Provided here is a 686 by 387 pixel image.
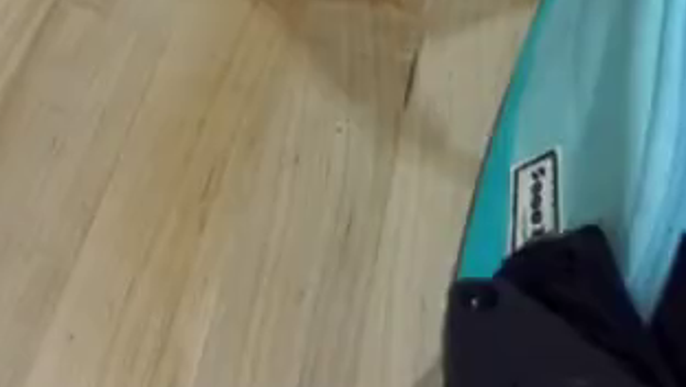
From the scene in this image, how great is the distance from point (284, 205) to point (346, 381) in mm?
64

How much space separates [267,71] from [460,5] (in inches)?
3.38

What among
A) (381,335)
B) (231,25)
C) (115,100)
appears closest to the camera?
(381,335)

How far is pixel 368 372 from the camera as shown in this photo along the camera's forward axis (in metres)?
0.241

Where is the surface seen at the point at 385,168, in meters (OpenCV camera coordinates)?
(0.015, -0.009, 0.280)

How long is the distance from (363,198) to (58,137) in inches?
4.13

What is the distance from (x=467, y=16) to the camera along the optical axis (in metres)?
0.322

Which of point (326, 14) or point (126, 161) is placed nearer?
point (126, 161)

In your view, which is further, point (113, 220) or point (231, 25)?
point (231, 25)

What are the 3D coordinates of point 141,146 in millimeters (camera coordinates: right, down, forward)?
(-67, -16, 281)

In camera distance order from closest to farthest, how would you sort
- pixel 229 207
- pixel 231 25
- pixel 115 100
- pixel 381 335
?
pixel 381 335, pixel 229 207, pixel 115 100, pixel 231 25

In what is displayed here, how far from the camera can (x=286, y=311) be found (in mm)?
250

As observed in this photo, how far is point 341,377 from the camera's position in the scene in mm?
239

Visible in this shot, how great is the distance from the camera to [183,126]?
287 mm

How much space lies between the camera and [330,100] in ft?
0.969

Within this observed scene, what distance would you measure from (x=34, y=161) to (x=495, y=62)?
16.9 cm

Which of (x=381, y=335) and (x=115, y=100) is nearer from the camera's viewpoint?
(x=381, y=335)

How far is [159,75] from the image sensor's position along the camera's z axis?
298 millimetres

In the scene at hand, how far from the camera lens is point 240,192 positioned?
273mm

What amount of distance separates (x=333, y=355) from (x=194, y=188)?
75 millimetres

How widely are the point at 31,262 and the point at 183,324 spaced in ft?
0.167

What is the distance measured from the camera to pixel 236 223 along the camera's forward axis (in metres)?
0.267

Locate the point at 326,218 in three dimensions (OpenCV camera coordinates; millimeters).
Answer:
(-5, 8, 268)
